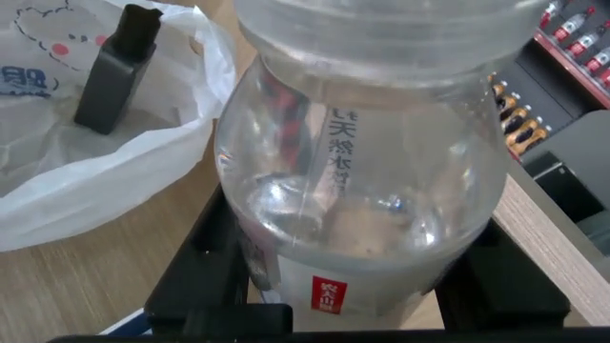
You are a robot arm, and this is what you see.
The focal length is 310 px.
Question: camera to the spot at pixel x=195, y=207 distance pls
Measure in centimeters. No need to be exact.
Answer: about 31 cm

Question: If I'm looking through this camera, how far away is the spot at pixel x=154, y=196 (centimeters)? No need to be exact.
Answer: about 29 cm

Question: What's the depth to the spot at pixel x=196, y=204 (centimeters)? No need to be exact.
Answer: about 32 cm

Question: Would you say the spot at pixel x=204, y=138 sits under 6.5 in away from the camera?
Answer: no

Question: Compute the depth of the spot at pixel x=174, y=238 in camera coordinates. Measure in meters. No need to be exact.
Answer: about 0.28 m

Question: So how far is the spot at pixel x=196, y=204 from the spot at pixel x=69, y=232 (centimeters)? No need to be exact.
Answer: about 11 cm

